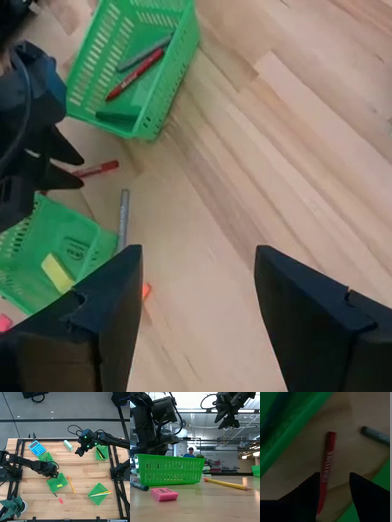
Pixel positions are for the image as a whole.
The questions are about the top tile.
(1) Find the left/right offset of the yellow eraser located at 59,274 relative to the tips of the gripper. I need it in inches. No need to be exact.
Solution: left 5
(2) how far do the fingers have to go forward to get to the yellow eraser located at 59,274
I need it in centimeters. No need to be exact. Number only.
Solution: 25
